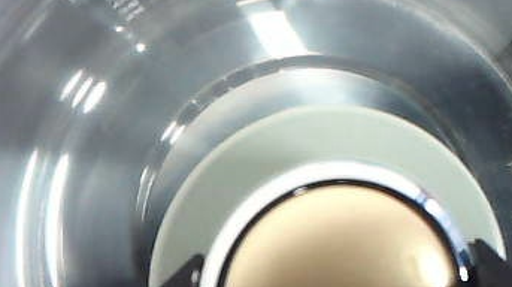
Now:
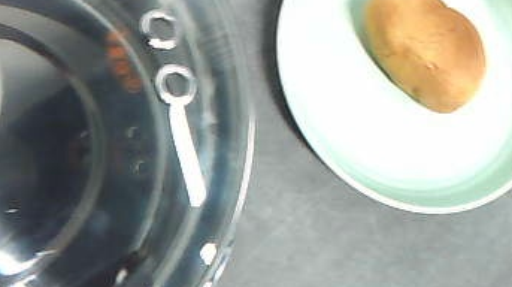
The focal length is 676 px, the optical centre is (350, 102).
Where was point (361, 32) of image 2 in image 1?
out of view
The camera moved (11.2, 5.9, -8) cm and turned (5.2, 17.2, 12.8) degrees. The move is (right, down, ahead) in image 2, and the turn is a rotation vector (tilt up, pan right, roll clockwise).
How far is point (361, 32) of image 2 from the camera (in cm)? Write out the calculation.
Match in image 1: out of view, so can't triangulate
Depth: about 46.5 cm
